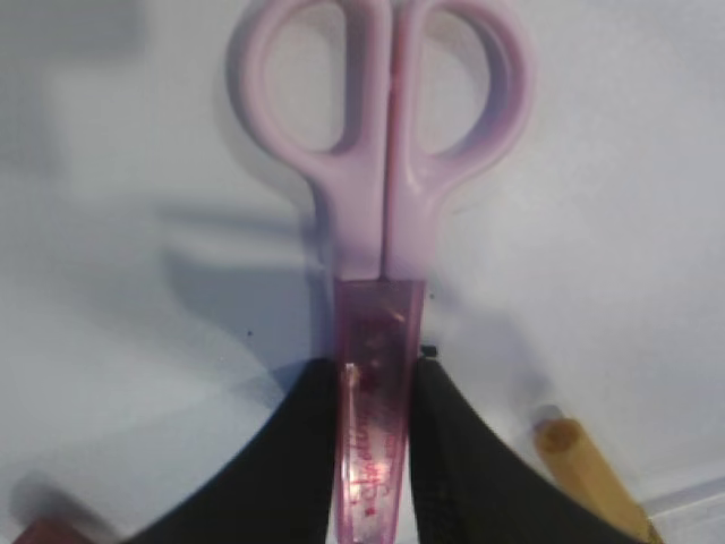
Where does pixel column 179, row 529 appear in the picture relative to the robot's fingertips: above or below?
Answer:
below
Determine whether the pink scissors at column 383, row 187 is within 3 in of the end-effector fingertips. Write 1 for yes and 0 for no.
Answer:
1
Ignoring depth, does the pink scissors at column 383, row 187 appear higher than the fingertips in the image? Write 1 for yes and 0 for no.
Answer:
1
